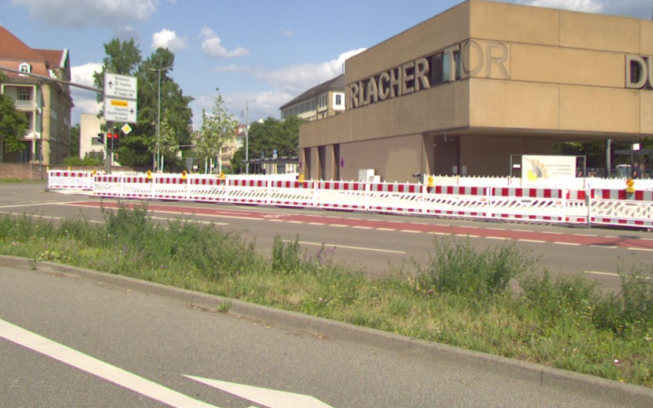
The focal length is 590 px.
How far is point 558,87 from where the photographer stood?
75.9 ft

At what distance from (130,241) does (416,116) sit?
18.4 metres

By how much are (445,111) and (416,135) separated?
96.4 inches

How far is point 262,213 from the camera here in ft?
62.8

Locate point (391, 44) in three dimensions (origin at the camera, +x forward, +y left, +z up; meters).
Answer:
(27.76, -3.12, 7.33)

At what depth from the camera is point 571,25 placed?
2316cm

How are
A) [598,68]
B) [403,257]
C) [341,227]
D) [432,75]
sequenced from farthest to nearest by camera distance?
[432,75] > [598,68] > [341,227] > [403,257]

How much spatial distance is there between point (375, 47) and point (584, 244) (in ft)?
64.2

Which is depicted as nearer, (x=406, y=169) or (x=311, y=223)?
(x=311, y=223)

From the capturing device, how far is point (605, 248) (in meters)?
11.5

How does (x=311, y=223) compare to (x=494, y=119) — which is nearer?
(x=311, y=223)

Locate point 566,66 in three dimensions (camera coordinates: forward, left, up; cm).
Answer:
(2321, -944, 526)

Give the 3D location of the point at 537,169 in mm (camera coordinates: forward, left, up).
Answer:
(23891, -8429, 1374)

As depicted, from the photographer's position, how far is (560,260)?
997 centimetres

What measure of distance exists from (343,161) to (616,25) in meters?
15.5

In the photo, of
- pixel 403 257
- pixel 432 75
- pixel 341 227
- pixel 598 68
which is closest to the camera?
pixel 403 257

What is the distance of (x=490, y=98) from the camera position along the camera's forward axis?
22.1 m

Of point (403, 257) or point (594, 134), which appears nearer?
point (403, 257)

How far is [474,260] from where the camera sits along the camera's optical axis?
10.1 meters

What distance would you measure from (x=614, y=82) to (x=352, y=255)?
18321mm

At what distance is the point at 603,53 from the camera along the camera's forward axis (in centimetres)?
2375

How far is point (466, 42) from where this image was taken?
21892 millimetres

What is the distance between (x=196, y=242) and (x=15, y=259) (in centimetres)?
254
